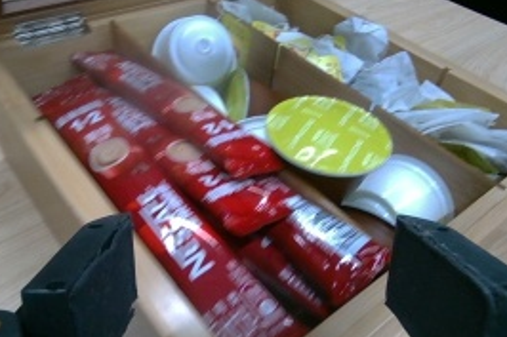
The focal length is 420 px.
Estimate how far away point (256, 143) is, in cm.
16.6
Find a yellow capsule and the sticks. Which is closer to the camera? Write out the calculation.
Yellow capsule: pixel (328, 134), depth ≈ 16.9 cm
Sticks: pixel (201, 210), depth ≈ 14.9 cm
Compare the depths: 14.9 < 16.9
Closer: sticks
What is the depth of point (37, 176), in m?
0.182
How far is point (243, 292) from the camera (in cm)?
13.2
